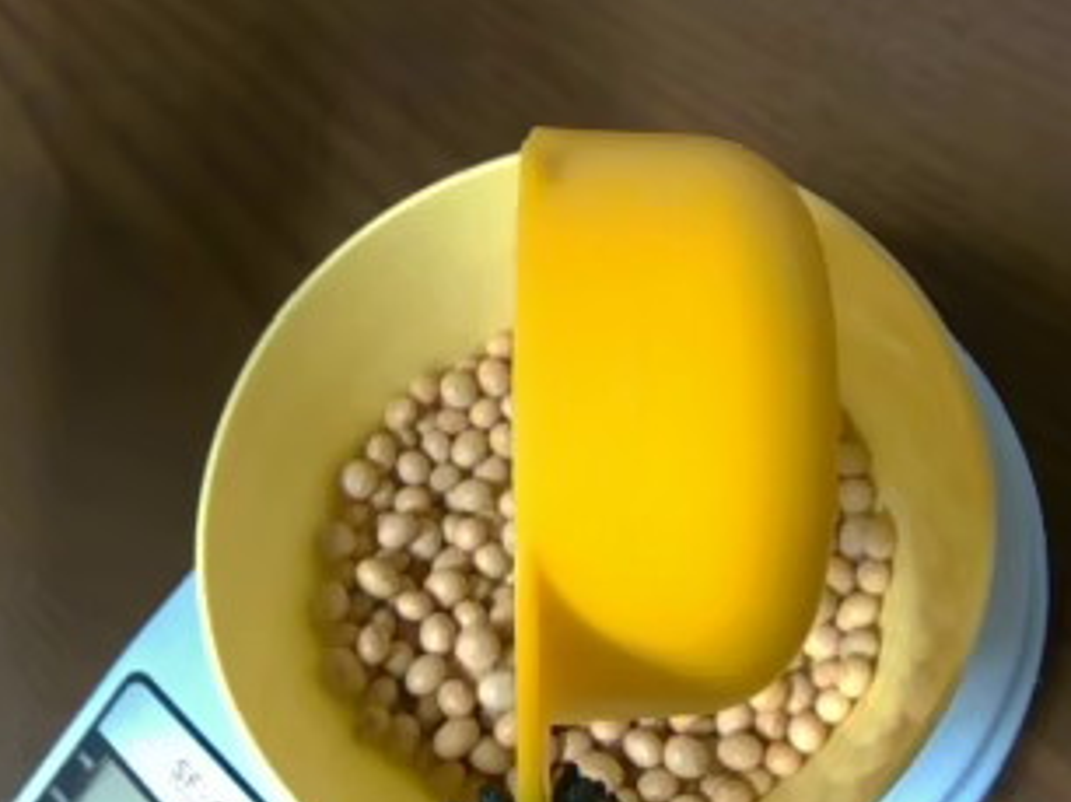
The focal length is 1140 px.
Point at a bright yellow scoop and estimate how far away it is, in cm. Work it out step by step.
Position in the image: (677, 327)
Edges: (514, 493), (829, 495)
Apparent span = sqrt((829 - 514)**2 + (495 - 493)**2) = 315 px
True span ~ 2.9 cm
Depth = focal length * true span / apparent span = 1140 * 2.9 / 315 = 10.5 cm
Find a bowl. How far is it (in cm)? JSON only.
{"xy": [397, 306], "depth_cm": 20.1}
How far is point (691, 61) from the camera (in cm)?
28.2
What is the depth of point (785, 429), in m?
0.102
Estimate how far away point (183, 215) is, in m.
0.312
